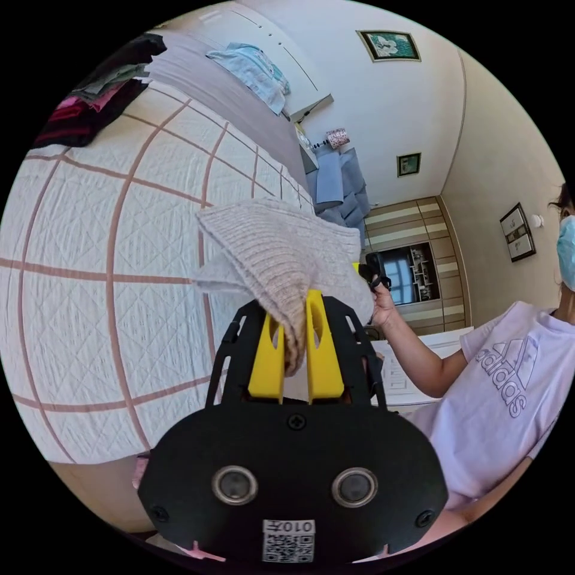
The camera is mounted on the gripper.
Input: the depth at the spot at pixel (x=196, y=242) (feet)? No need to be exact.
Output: about 1 foot
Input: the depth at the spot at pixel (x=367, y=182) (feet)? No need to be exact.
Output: about 8 feet
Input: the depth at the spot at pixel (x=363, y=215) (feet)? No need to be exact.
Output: about 9 feet
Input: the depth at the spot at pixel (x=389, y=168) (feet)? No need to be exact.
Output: about 6 feet
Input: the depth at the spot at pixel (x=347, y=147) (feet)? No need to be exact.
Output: about 5 feet
